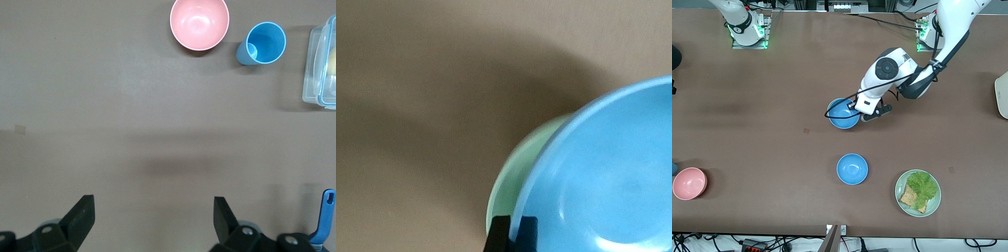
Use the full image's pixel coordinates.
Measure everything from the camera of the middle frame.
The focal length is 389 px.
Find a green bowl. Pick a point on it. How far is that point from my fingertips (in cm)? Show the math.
Where the fingertips would meet: pixel (514, 238), depth ≈ 16.4 cm
Green bowl: pixel (521, 163), depth ≈ 23.9 cm
Ahead = object depth - fingertip depth = 23.9 - 16.4 = 7.5 cm
Right of the fingertips ≈ -0.1 cm
Down from the fingertips ≈ -1.8 cm
Straight-line distance = sqrt(ahead^2 + right^2 + down^2) = sqrt(7.5^2 + (-0.1)^2 + (-1.8)^2) = 7.7 cm
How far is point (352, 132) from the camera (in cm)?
26.1
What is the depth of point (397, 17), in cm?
24.5
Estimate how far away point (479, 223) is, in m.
0.292
